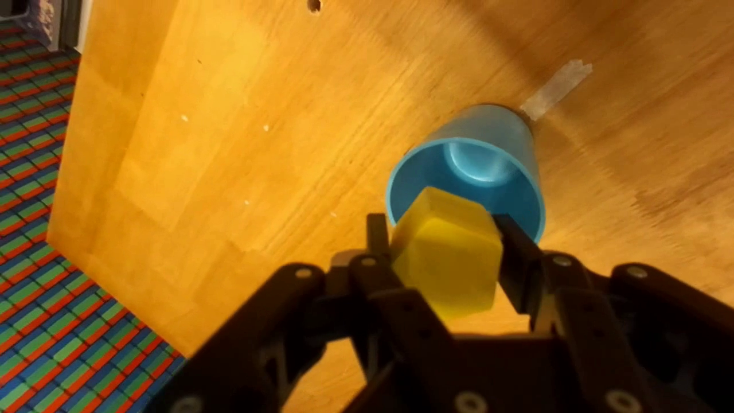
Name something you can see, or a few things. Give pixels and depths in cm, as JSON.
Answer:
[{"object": "cube", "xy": [450, 261], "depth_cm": 14.1}]

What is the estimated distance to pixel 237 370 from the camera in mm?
83

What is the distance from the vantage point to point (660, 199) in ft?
0.83

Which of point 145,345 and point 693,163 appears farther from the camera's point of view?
point 145,345

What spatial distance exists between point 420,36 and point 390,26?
2.0cm

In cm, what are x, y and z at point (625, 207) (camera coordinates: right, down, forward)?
(16.0, 0.0, 26.2)

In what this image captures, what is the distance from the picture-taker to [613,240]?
27.6 centimetres

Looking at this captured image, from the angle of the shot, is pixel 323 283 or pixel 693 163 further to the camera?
pixel 693 163

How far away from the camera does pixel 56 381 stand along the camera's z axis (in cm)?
67.2

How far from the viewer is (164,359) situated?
0.78 meters

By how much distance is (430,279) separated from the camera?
0.472ft

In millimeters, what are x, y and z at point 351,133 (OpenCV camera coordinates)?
(-13, -55, 312)

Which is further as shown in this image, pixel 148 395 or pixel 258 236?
pixel 148 395

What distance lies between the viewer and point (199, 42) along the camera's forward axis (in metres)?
0.32

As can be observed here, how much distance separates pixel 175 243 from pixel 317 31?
1.022 feet

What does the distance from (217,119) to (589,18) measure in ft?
0.92

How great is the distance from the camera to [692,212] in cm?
24.9

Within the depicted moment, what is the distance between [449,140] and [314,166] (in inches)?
6.80
